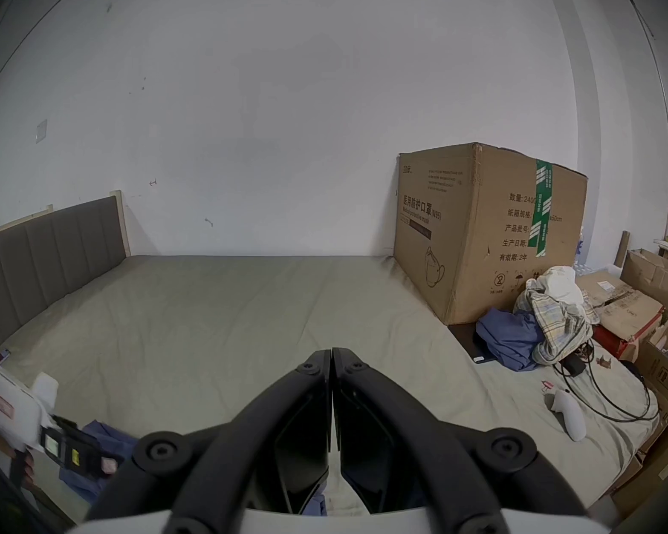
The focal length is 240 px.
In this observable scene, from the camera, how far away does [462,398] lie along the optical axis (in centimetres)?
39.9

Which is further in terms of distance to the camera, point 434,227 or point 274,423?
point 434,227

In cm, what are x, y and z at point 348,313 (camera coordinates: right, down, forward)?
(4.2, 13.8, 70.6)

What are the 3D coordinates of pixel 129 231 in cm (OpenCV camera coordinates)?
(-118.6, -17.5, 107.0)

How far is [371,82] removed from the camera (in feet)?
2.900

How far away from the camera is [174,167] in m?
0.972

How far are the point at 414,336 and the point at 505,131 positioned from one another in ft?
4.070

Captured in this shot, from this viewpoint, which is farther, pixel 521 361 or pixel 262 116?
pixel 262 116

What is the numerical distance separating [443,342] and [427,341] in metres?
0.044

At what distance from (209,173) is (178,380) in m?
0.944

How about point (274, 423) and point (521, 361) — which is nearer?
point (274, 423)

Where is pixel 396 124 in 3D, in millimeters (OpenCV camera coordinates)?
(290, -658, 968)

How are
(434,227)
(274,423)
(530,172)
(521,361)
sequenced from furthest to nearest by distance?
(434,227), (530,172), (521,361), (274,423)

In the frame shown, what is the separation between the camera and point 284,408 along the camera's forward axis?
6.6cm

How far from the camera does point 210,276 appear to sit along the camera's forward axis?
0.905 metres

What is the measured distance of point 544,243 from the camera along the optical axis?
0.555 meters

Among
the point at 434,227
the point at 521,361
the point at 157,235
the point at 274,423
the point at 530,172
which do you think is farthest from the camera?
the point at 157,235

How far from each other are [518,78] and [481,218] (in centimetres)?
123.8

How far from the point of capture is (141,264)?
3.227 ft

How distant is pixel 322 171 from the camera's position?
1041 millimetres

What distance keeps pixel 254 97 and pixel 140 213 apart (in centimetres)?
87.4

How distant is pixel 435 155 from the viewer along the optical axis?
675mm

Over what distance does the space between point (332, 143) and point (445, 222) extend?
0.643 m
